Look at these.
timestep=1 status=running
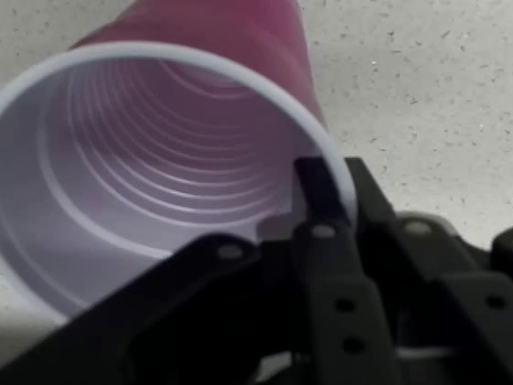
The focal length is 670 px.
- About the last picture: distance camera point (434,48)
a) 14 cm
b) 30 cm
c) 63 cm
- b) 30 cm
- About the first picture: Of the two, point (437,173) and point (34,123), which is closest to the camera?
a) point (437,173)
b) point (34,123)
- b) point (34,123)
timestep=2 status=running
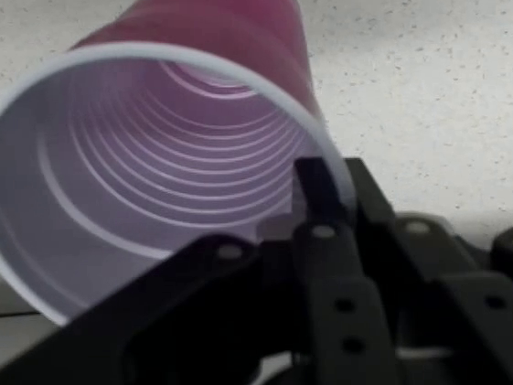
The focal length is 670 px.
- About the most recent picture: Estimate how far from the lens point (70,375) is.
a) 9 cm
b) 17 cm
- a) 9 cm
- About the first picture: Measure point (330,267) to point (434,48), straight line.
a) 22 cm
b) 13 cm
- a) 22 cm
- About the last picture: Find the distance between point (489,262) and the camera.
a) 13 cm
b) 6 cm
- a) 13 cm
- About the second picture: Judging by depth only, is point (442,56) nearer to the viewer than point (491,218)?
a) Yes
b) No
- a) Yes
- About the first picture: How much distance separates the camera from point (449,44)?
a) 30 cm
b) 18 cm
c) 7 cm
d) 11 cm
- a) 30 cm
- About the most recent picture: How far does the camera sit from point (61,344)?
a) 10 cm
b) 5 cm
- a) 10 cm
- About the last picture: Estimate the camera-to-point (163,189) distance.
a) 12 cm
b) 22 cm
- b) 22 cm
